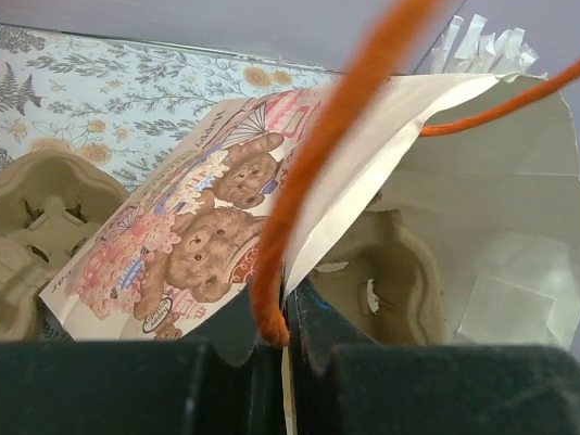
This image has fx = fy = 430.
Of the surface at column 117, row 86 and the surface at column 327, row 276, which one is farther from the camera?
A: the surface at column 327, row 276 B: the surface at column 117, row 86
B
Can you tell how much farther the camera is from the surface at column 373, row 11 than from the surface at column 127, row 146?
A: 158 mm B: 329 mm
A
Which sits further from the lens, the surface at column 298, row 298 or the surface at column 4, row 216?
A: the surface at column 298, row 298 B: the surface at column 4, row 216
B
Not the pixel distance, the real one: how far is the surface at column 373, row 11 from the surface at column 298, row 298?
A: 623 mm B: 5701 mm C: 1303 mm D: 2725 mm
A
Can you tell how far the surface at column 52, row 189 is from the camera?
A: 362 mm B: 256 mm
A
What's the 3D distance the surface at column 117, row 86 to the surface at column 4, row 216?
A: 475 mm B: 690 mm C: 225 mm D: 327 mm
C
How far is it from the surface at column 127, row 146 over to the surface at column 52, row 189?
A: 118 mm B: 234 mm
A
